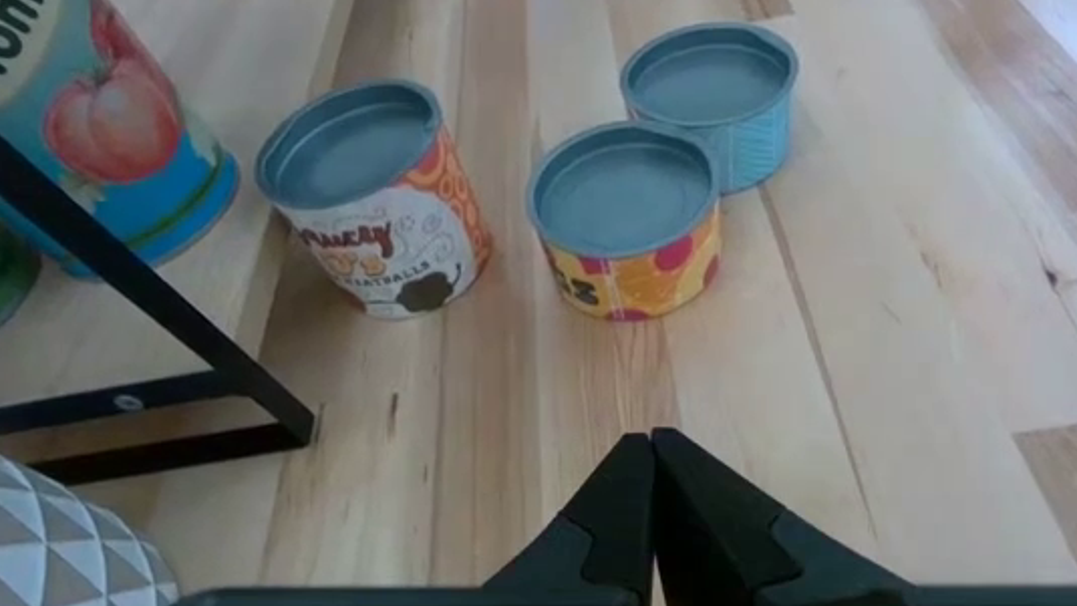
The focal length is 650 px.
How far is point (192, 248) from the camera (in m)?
0.213
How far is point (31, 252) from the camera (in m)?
0.218
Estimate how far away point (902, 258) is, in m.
0.218
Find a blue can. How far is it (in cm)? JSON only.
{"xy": [707, 79], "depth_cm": 24.8}
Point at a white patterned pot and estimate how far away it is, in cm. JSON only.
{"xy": [53, 582], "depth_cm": 14.6}
